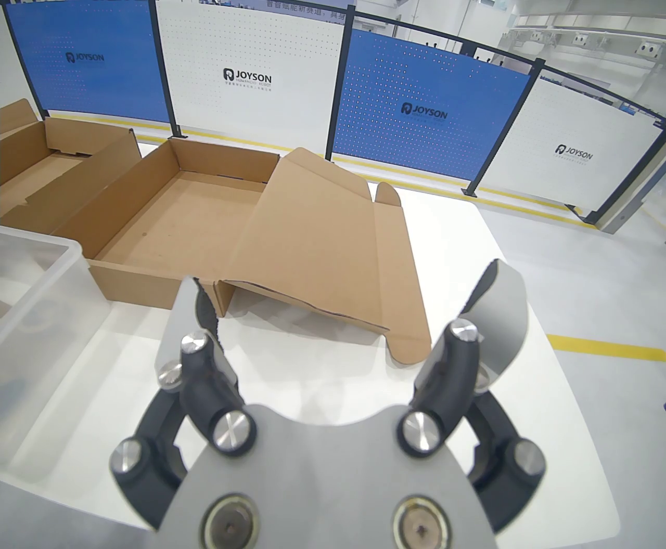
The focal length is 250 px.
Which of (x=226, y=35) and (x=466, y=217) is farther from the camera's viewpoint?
(x=226, y=35)

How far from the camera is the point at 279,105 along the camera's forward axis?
2135 millimetres

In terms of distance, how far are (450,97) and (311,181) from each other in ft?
7.076

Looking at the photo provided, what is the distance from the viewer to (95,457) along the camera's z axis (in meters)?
0.192

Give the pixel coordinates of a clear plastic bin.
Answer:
(37, 292)

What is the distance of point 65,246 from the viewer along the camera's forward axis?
220 millimetres

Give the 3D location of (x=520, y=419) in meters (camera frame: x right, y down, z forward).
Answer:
(0.216, 0.178, 0.272)

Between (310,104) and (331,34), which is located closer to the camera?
(331,34)

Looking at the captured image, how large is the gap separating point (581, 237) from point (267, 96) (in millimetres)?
3106

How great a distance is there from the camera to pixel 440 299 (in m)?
0.376

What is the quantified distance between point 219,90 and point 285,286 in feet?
8.349

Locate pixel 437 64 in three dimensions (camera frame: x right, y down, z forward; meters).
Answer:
(0.793, -1.519, 1.801)

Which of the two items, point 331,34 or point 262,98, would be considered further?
point 262,98

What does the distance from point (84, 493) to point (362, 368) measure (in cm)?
27.1

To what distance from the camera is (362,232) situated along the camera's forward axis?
42.4cm

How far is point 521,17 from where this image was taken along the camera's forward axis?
7.568 ft

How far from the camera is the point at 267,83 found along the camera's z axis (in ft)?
6.619

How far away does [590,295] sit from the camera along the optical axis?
5.368ft
